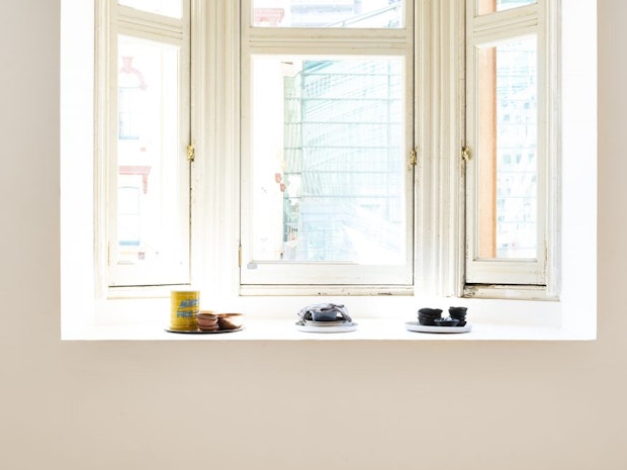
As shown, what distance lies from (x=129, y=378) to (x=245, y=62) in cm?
131

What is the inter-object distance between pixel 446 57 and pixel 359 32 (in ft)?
1.19

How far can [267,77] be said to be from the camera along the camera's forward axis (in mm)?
2709

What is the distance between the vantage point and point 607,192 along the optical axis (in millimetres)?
2161

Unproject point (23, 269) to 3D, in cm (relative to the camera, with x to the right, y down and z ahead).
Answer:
(-94, 11, 217)

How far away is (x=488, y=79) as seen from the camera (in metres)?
2.59

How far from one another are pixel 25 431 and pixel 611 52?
7.44 feet

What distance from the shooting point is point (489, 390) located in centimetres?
215

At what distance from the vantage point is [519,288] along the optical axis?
2.52m

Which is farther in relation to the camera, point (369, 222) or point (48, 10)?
point (369, 222)

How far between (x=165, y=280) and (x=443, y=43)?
1.44 m

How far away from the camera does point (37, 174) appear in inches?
85.9

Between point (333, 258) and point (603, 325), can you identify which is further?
point (333, 258)

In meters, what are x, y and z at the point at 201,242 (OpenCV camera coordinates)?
(-0.44, 0.03, 2.65)

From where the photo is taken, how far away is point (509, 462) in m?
2.14

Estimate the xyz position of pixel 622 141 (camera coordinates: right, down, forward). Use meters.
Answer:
(1.01, -0.31, 2.16)

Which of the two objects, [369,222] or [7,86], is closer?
[7,86]

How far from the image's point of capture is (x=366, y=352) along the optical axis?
2160 mm

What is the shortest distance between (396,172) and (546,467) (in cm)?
122

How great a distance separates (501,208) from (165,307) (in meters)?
1.36

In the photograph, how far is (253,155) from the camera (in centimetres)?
269
